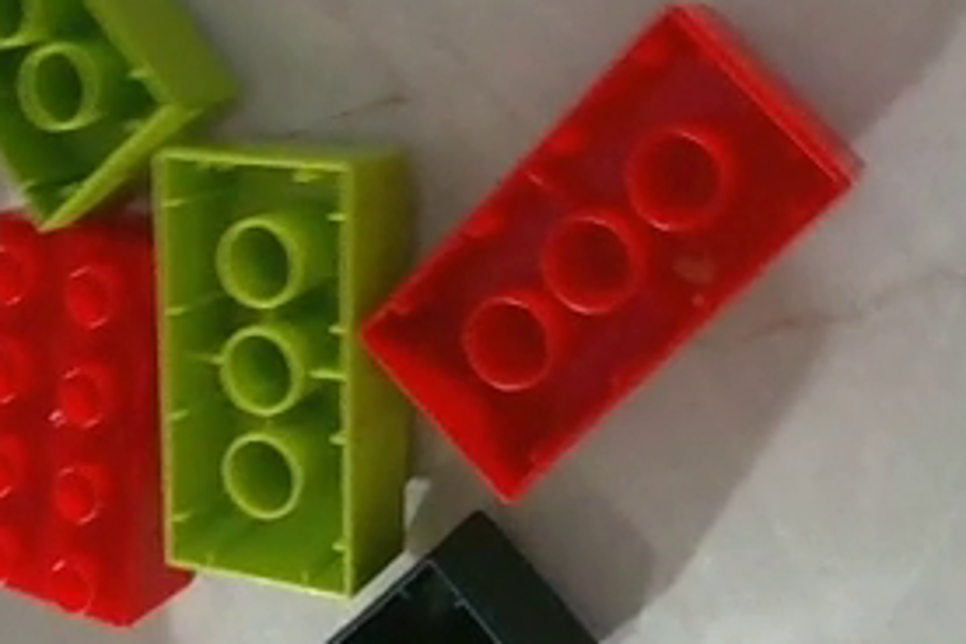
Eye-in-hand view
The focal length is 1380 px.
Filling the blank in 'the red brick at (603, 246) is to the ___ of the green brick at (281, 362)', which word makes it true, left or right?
right
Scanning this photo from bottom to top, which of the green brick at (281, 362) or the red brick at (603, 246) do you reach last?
the red brick
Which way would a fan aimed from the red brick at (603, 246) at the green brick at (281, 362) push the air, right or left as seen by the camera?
left
